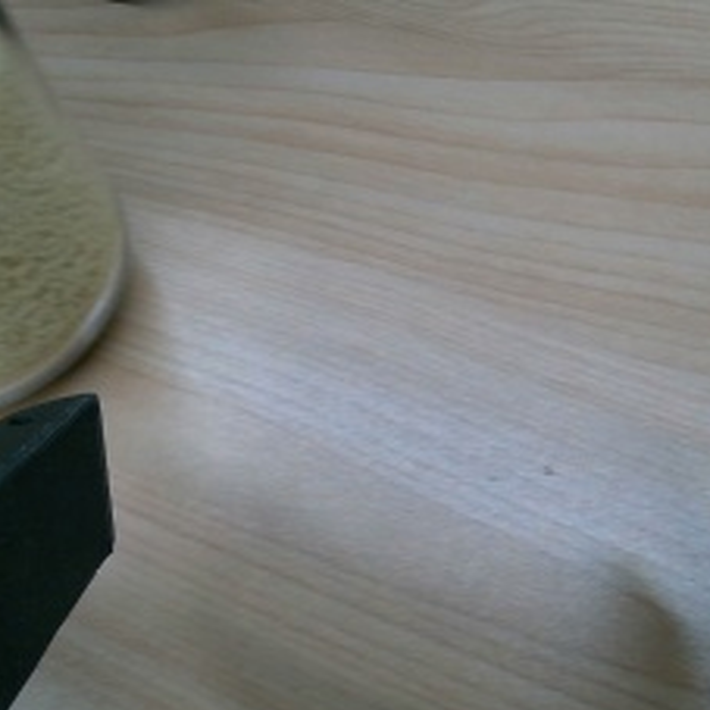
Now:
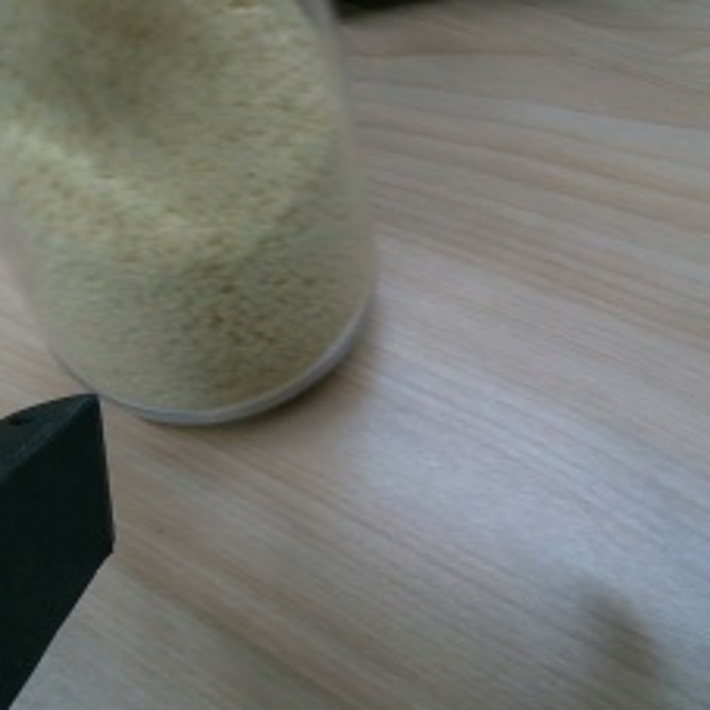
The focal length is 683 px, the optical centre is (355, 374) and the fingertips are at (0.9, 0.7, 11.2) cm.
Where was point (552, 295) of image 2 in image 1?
[324, 257]
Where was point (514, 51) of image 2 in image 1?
[304, 18]
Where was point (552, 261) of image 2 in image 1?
[326, 222]
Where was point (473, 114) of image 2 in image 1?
[258, 84]
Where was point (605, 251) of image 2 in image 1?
[380, 208]
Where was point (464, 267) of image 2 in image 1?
[237, 237]
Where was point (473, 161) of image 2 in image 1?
[254, 130]
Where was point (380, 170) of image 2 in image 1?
[161, 149]
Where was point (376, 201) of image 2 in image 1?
[150, 180]
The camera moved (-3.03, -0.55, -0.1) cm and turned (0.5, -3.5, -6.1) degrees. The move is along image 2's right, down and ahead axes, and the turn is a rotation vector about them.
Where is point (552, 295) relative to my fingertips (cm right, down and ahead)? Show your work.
Same point in image 1: (324, 257)
Lens distortion: small
Corrected for the turn = (324, 257) rotated by (-0.5, 3.5, 6.1) degrees = (378, 263)
Disparity in x = 378 − 552 = -174 px
Pixels from centre = 378 − 355 = 23 px
Depth = (focal length × move right − pixels from centre × move ahead) / disparity = (683 × (-3.03) − 23 × (-0.1)) / (-174) = (-2069.49 − (-2.3)) / (-174) = -2067.19 / (-174) = 11.9 cm
Right of the camera = (x − centre x) × depth / focal length = (552 − 355) × 11.9 / 683 = 3.4 cm
Down from the camera = (y − centre y) × depth / focal length = (295 − 374) × 11.9 / 683 = -1.4 cm
From the fingertips = (right, down, depth) − fingertips = (3.4, -1.4, 11.9) − (0.9, 0.7, 11.2) = (2.5, -2.1, 0.7) cm
Between the fingers? maybe
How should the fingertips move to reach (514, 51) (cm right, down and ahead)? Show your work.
Same point in image 1: (304, 18)
Lens distortion: small
Corrected for the turn = (304, 18) rotated by (-0.5, 3.5, 6.1) degrees = (383, 25)
Disparity in x = 383 − 514 = -131 px
Pixels from centre = 383 − 355 = 28 px
Depth = (focal length × move right − pixels from centre × move ahead) / disparity = (683 × (-3.03) − 28 × (-0.1)) / (-131) = (-2069.49 − (-2.8)) / (-131) = -2066.69 / (-131) = 15.8 cm
Right of the camera = (x − centre x) × depth / focal length = (514 − 355) × 15.8 / 683 = 3.7 cm
Down from the camera = (y − centre y) × depth / focal length = (51 − 374) × 15.8 / 683 = -7.5 cm
From the fingertips = (right, down, depth) − fingertips = (3.7, -7.5, 15.8) − (0.9, 0.7, 11.2) = (2.8, -8.2, 4.6) cm
Between the fingers? no
